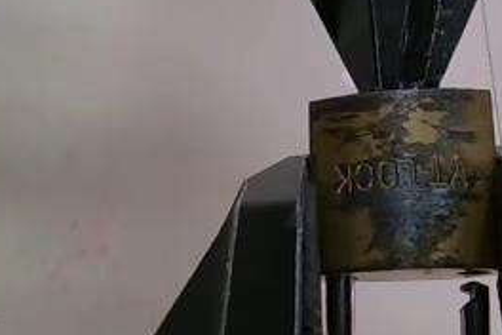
Tell me if the brass padlock would slide into a 4.7 cm opening without touching the sides. Reply YES or NO.
YES.

Report the depth value at the brass padlock. Answer in centimetres.
8.9 cm.

